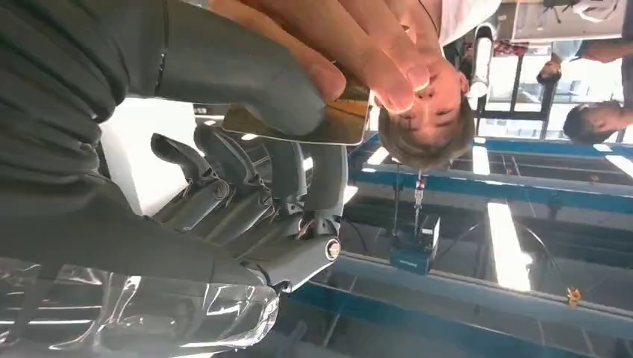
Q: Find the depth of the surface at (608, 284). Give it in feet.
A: 8.7 feet
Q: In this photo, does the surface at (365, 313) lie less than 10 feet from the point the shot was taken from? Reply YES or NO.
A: YES
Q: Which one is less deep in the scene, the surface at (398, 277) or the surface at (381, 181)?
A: The surface at (398, 277)
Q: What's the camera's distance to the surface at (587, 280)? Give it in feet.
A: 8.9 feet
